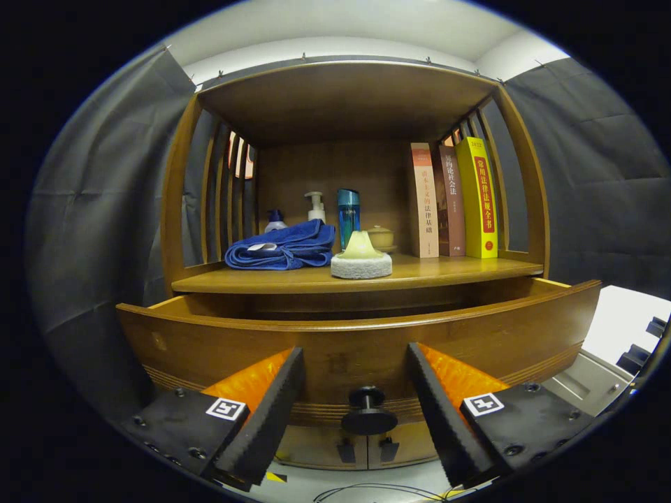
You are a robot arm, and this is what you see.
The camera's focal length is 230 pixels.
<question>How far away from the viewer does the wooden drawer near (359, 342) sit (inches)? Answer in JSON.</question>
<answer>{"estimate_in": 5.5}</answer>
<question>distance from camera to the spot near (275, 221) (inches)? Answer in JSON.</question>
<answer>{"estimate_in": 22.9}</answer>
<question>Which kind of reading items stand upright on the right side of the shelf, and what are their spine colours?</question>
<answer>Books: beige and orange, dark brown, yellow and red</answer>
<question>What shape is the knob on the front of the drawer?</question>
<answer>Round</answer>
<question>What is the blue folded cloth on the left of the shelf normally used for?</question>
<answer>It is normally used for drying or wiping things.</answer>
